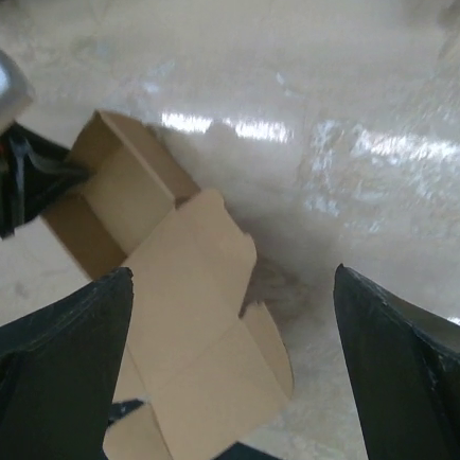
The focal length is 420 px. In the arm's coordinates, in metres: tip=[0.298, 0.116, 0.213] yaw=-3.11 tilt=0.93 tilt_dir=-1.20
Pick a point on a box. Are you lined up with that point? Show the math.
Box: pixel (209, 369)
Where the gripper would land if lowered vertically: (337, 239)
Offset right in the picture ≈ -0.067 m
Offset up in the picture ≈ -0.083 m
Picture right, in the arm's axes = (cos(yaw), sin(yaw)) = (cos(-3.11), sin(-3.11)) = (-1.000, -0.032)
Picture up, in the arm's axes = (-sin(yaw), cos(yaw)) = (0.032, -1.000)
Move = offset right * picture right + offset up * picture up = -0.067 * (-1.000, -0.032) + (-0.083) * (0.032, -1.000) = (0.064, 0.085) m
New position = tip + move = (0.298, 0.116) + (0.064, 0.085) = (0.362, 0.201) m
Length of the move = sqrt(0.064^2 + 0.085^2) = 0.106 m
Lined up (within 0.02 m)? 0.106 >= 0.02, so no
